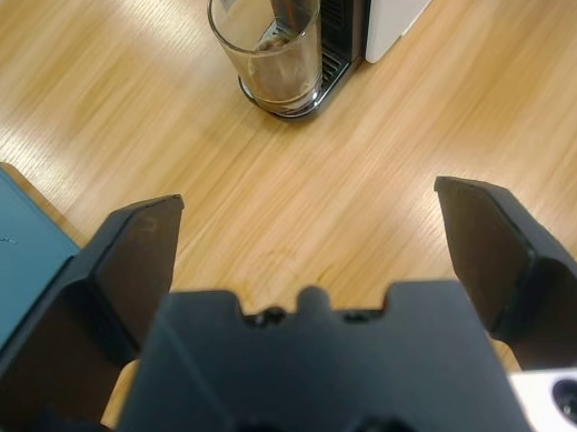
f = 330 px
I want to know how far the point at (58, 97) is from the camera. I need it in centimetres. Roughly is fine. About 35 centimetres from the camera.
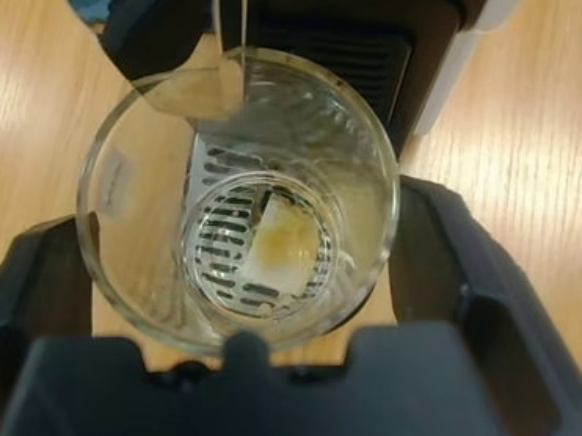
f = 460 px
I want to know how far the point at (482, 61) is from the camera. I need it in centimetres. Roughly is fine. About 22 centimetres from the camera.
